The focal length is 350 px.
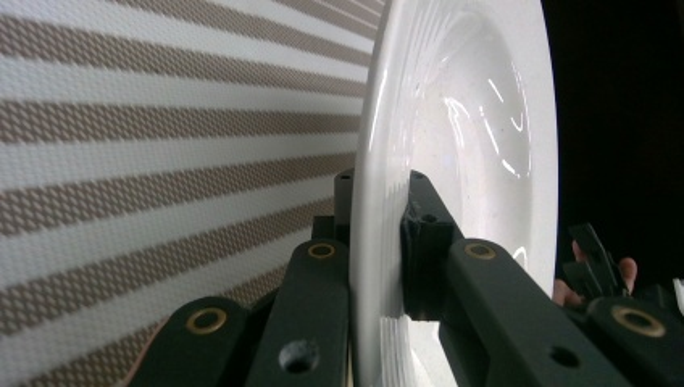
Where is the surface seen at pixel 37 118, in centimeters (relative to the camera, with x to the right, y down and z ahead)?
(-8.1, -2.0, 9.3)

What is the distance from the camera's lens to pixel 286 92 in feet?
0.570

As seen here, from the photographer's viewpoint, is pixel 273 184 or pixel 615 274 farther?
pixel 615 274

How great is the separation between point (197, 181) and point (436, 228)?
0.294 ft

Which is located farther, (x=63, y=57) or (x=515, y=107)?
(x=515, y=107)

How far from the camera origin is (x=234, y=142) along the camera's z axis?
143mm

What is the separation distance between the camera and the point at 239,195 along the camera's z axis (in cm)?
14.1

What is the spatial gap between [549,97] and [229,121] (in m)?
0.173

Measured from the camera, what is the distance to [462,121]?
0.598 ft

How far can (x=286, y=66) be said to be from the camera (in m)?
0.177

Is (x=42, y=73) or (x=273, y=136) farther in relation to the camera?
(x=273, y=136)

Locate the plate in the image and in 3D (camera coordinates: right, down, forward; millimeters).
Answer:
[452, 162], at (57, -16, 182)

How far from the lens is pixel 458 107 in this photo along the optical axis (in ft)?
0.589

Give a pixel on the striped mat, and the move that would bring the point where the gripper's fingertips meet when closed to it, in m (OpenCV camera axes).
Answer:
[162, 145], offset (-0.071, -0.018, 0.007)

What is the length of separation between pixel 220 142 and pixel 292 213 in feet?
0.152

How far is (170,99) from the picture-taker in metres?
0.124

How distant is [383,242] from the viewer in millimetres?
72

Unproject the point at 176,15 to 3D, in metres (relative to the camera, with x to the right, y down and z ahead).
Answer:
(-0.063, -0.068, 0.132)

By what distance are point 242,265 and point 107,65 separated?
0.268 ft
